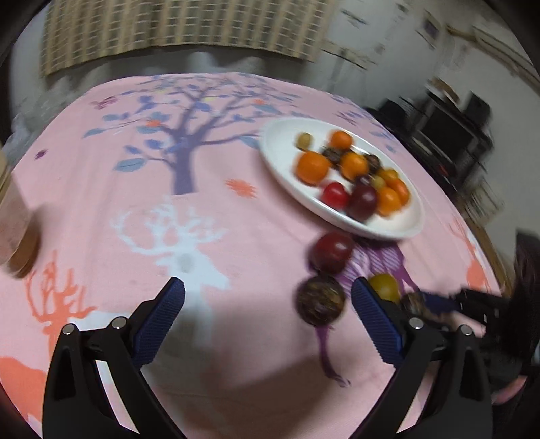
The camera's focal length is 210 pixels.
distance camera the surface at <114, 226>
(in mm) 151 millimeters.
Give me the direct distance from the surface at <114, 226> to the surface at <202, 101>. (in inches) 12.2 inches.
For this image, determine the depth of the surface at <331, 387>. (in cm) 11.2 centimeters.
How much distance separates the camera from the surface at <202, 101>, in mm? 346 millimeters.
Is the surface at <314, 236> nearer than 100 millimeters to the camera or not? No.
